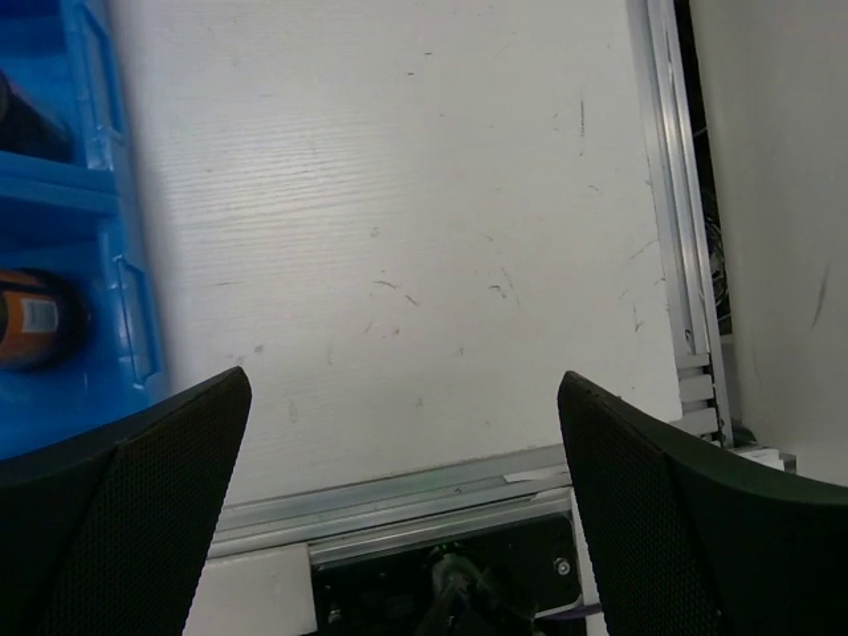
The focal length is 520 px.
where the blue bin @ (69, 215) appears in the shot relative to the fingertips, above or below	above
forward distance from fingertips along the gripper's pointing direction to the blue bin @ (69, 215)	14.4 centimeters
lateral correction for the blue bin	left by 19.1 centimeters
